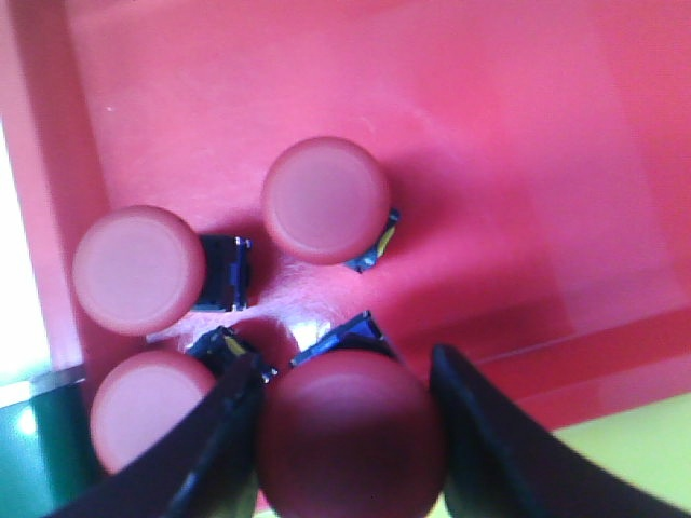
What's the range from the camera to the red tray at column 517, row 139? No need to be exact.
23 cm.
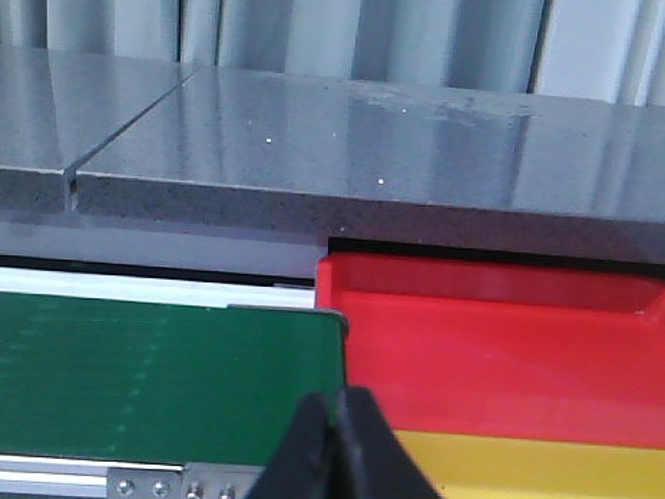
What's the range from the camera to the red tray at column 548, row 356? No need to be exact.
56 cm.
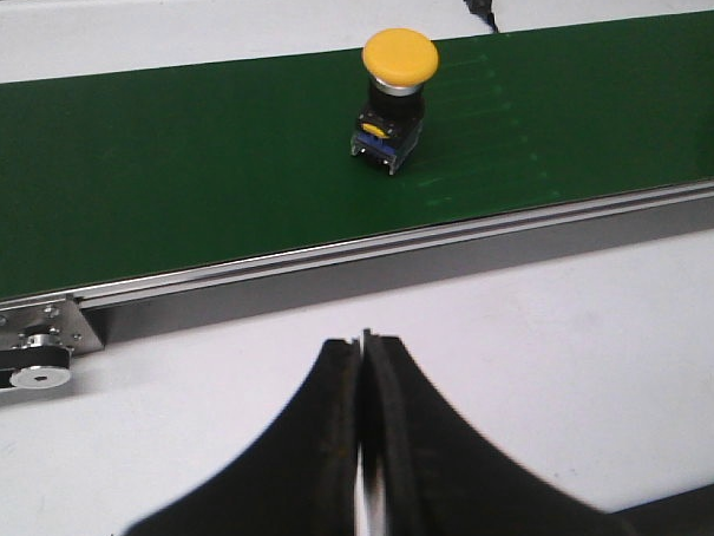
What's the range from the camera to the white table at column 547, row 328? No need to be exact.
38 cm.
